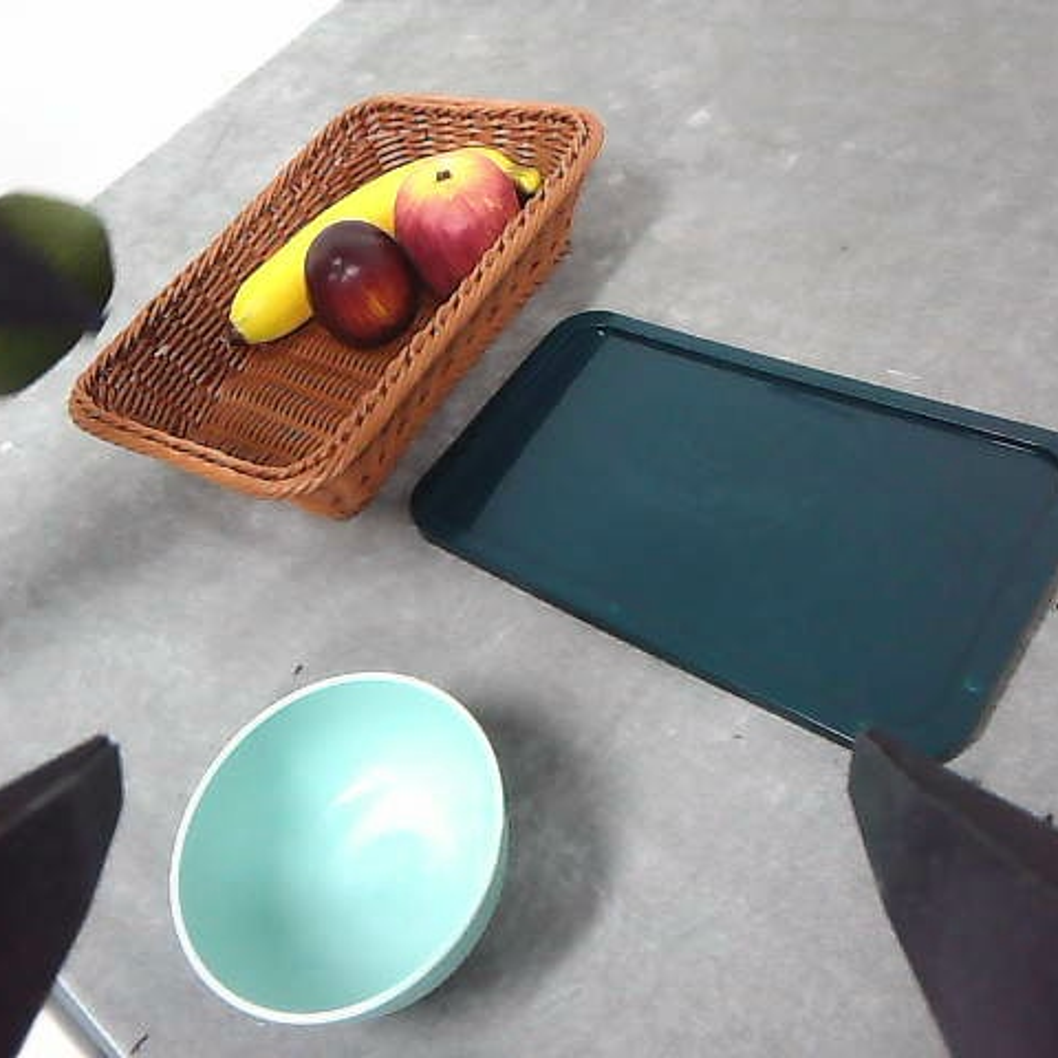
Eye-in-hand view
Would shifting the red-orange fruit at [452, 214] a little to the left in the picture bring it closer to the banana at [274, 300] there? Yes.
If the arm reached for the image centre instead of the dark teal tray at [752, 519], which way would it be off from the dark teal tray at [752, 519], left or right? Left.
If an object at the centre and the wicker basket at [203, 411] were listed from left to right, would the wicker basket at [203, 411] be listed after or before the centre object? Before.
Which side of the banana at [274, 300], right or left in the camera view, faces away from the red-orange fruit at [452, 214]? Left.
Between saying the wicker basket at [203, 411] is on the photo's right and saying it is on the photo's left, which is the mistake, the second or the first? The first.
